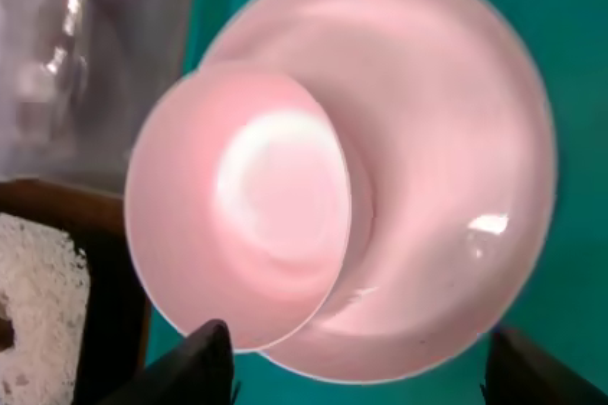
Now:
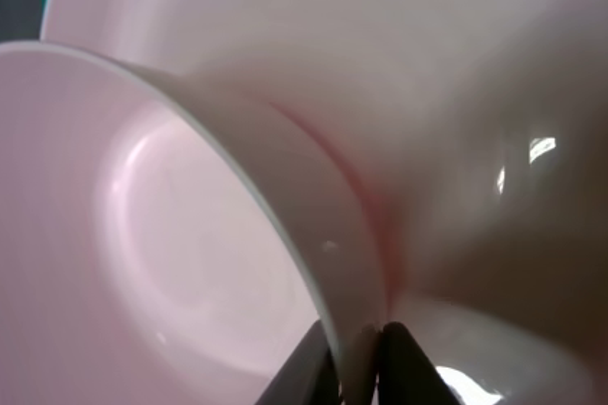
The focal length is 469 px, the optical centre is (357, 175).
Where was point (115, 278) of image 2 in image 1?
[216, 245]
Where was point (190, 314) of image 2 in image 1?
[264, 268]
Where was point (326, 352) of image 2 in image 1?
on the gripper
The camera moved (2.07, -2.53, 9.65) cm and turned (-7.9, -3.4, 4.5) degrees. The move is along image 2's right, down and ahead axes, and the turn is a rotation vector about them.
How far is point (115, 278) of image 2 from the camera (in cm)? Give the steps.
Match in image 1: (216, 245)
Lens distortion: small
With the camera's turn undone = (216, 245) rotated by (7.9, 3.4, -4.5) degrees = (251, 189)
Shift in x = 251 - 115 = 136 px
Pixels from centre = 251 - 357 = -106 px
Depth = (focal length · move right - pixels from centre · move ahead) / shift = (469 · 2.07 - (-106) · 9.65) / 136 = (970.83 - (-1022.9)) / 136 = 1993.73 / 136 = 14.7 cm
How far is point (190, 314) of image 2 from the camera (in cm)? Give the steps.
Match in image 1: (264, 268)
Lens distortion: small
With the camera's turn undone = (264, 268) rotated by (7.9, 3.4, -4.5) degrees = (299, 207)
Shift in x = 299 - 190 = 109 px
Pixels from centre = 299 - 357 = -58 px
Depth = (focal length · move right - pixels from centre · move ahead) / shift = (469 · 2.07 - (-58) · 9.65) / 109 = (970.83 - (-559.7)) / 109 = 1530.53 / 109 = 14.0 cm
